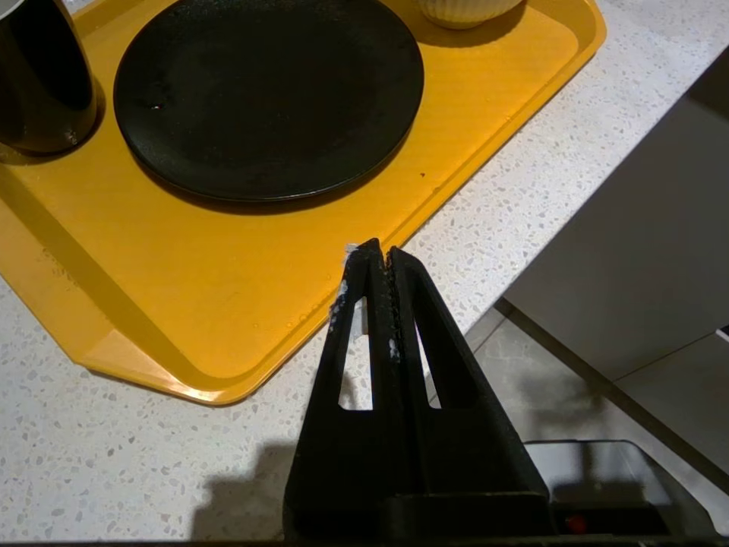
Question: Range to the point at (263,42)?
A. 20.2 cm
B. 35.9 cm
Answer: B

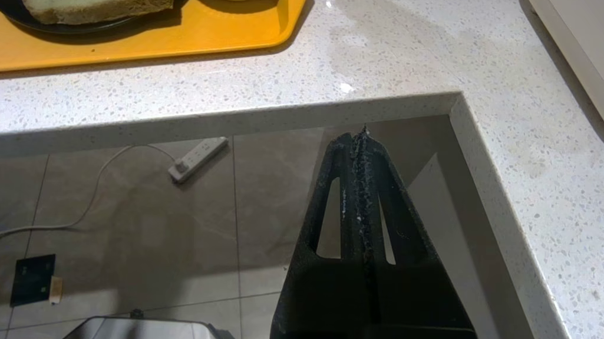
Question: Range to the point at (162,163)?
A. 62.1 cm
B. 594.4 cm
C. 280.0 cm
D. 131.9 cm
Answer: D

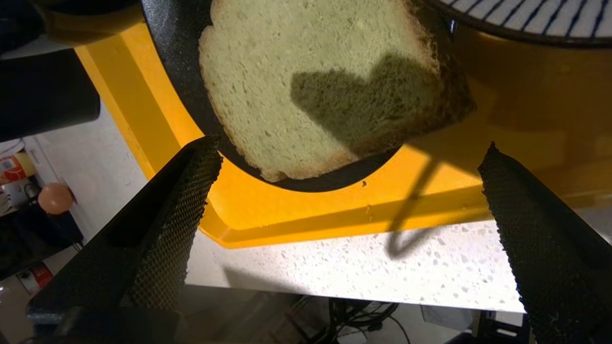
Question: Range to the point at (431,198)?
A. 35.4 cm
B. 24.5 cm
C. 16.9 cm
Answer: C

